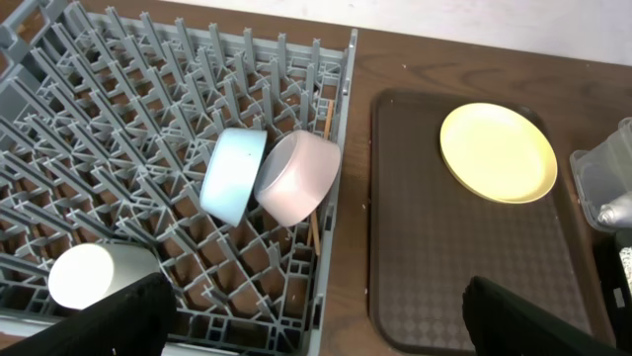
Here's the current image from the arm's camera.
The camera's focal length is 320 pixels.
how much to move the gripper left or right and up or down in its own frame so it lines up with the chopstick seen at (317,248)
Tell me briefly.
Go 0.001 meters left and 0.139 meters down.
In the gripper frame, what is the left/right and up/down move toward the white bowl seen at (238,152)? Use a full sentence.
It's 0.082 meters left and 0.049 meters down in the gripper's frame.
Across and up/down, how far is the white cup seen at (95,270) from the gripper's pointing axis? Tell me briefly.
Move the gripper 0.207 meters left and 0.134 meters down.
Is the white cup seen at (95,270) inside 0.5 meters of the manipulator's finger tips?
yes
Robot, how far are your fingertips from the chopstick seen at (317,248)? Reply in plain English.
Distance from the fingertips to the chopstick seen at (317,248): 0.240 meters.
